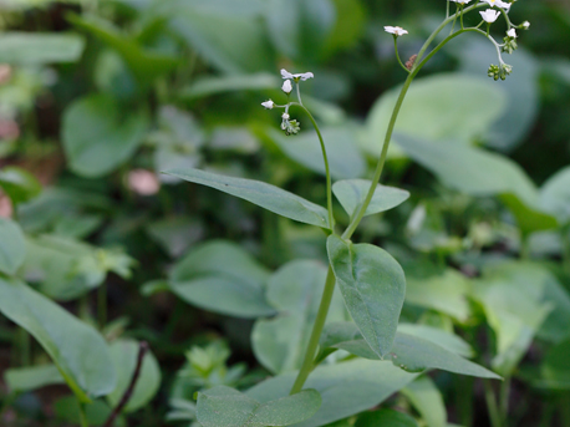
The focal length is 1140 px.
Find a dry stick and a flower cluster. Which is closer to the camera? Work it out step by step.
Dry stick: pixel (127, 390), depth ~ 53.5 cm
Flower cluster: pixel (286, 90), depth ~ 40.4 cm
Compare the depths: 40.4 < 53.5
Closer to the camera: flower cluster
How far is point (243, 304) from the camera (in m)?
0.60
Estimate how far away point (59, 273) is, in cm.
61.3
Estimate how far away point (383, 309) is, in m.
0.40
